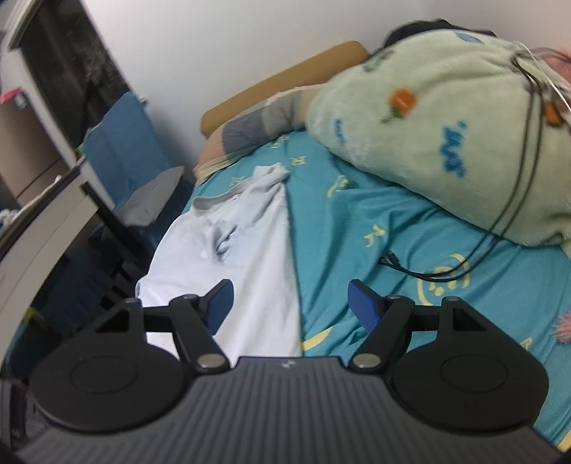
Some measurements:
What's the z-distance of the sheet near [375, 221] from the camera?
=> 39.3cm
Judging from the image, how far is the blue chair near [121, 143] from the tan headboard near [282, 82]?
=> 92.3cm
Check which of the tan headboard near [282, 82] and the green fleece blanket near [446, 118] is farther from the camera.
=> the tan headboard
Pixel [181, 79] is how far from the sheet near [375, 221]?
=> 126.6cm
Hey, which is nearer the camera, pixel [240, 102] or pixel [407, 216]?
=> pixel [407, 216]
Could you estimate how far the blue chair near [121, 143] is from the camera?
=> 120.6cm
